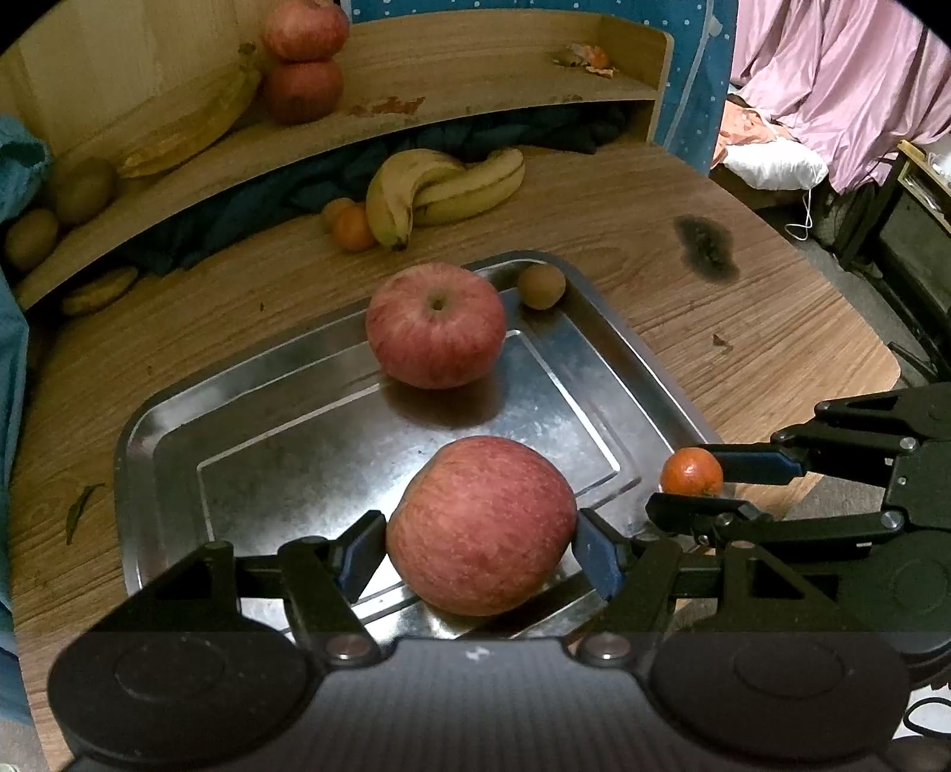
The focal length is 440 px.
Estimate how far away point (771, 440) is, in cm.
16.0
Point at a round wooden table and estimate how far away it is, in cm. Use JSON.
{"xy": [713, 296], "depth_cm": 27.7}
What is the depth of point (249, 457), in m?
0.212
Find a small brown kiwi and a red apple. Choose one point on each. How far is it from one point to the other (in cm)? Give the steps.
Small brown kiwi: at (541, 287), depth ≈ 25.1 cm
Red apple: at (481, 525), depth ≈ 12.5 cm
Gap across the image ≈ 11.2 cm
Depth gap = 25.1 - 12.5 = 12.6 cm
Total distance = sqrt(gap across the image^2 + depth gap^2) = sqrt(11.2^2 + 12.6^2) = 16.9 cm
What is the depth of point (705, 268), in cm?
29.3
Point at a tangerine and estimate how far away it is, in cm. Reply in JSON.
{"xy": [353, 228], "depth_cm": 27.6}
